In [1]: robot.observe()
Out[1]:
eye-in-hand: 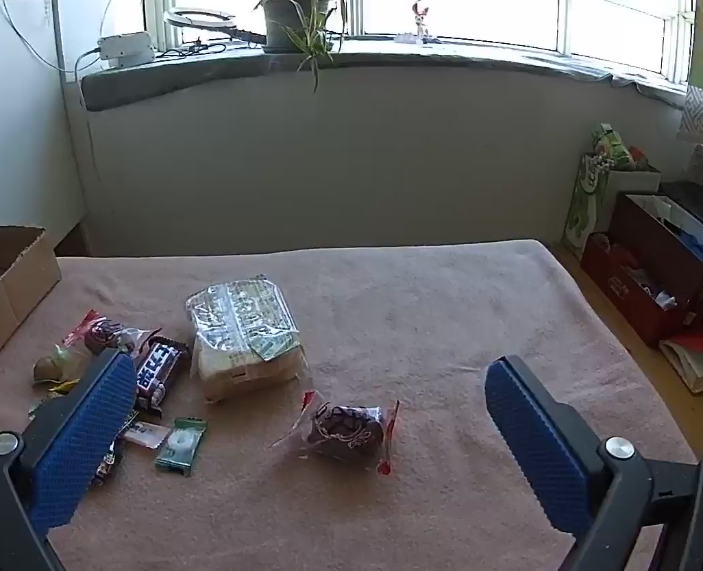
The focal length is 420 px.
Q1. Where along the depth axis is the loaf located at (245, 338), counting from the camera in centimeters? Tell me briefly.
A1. Around 29.5 cm.

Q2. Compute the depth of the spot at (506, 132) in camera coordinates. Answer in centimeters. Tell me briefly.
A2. I'd estimate 83.0 cm.

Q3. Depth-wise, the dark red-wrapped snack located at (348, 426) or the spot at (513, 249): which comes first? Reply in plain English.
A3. The dark red-wrapped snack located at (348, 426), by the look of it.

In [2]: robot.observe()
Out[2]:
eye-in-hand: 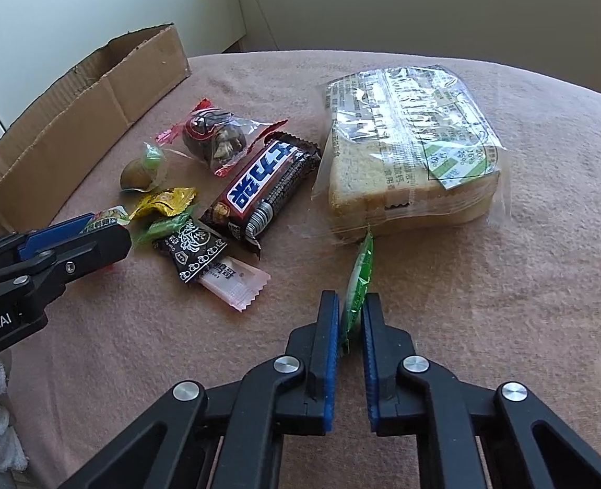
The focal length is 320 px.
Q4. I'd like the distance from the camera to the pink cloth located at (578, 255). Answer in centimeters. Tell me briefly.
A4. Estimated at 11.4 cm.

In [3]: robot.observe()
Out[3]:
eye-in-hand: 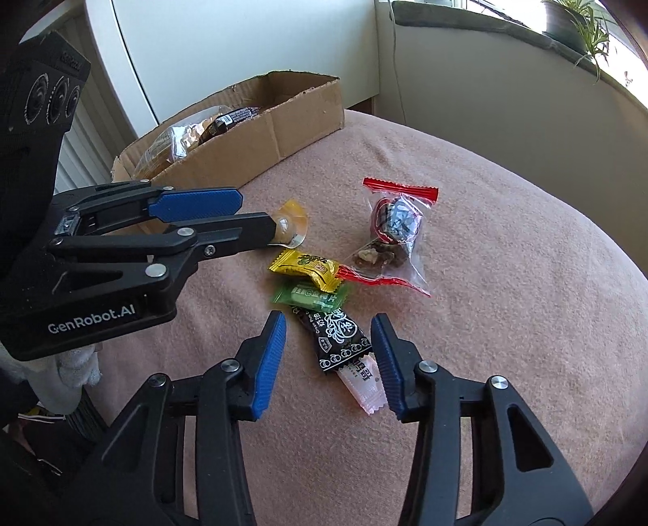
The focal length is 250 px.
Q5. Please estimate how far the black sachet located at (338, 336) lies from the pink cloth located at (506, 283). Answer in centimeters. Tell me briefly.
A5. My estimate is 12.0 cm.

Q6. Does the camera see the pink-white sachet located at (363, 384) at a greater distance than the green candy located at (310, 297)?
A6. No.

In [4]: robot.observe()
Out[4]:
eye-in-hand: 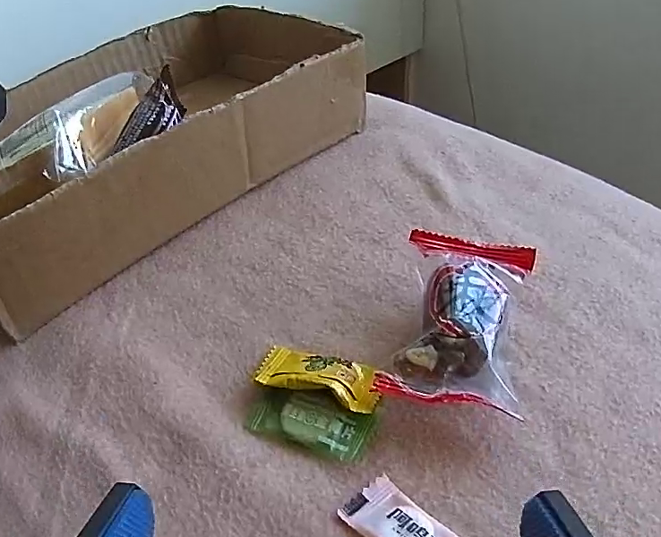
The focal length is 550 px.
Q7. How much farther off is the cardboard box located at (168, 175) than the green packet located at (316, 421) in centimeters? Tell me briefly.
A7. 6.1 cm more distance.

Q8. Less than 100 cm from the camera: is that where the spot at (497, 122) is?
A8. Yes.

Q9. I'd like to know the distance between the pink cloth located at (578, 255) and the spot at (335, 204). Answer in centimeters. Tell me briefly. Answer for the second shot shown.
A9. Close to 12.4 cm.

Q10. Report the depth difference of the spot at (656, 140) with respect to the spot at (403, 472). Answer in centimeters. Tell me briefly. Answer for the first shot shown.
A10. The spot at (656, 140) sits 60.4 cm further back.

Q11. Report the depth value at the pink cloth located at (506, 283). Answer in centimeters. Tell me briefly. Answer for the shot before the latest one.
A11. About 13.7 cm.

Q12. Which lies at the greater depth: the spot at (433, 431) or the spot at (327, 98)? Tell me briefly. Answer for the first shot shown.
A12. That would be the spot at (327, 98).

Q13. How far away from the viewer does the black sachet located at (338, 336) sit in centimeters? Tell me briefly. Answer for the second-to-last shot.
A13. Depth: 12.7 cm.

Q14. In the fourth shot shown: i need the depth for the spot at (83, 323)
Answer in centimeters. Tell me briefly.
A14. Close to 23.5 cm.

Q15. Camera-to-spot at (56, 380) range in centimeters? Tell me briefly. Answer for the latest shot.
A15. Looks like 21.0 cm.

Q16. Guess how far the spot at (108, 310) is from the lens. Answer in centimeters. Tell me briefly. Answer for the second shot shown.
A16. Roughly 15.3 cm.

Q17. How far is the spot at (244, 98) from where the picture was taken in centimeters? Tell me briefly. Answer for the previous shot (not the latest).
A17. Looks like 31.0 cm.

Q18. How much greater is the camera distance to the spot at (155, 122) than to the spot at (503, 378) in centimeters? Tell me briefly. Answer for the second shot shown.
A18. Around 15.8 cm deeper.

